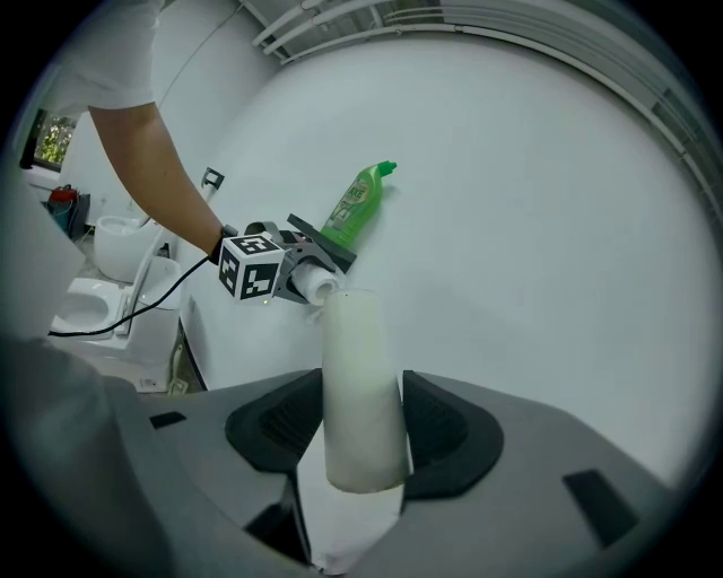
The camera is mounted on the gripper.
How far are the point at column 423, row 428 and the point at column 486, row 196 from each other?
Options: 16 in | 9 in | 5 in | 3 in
16 in

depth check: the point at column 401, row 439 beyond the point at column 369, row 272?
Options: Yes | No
No

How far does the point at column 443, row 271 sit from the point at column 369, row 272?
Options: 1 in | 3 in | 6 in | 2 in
6 in

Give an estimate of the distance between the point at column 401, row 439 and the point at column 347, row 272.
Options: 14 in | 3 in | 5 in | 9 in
14 in

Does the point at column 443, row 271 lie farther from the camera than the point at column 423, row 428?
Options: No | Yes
Yes

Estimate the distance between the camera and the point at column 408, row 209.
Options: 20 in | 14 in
14 in

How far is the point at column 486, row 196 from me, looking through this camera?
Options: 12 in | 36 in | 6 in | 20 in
12 in

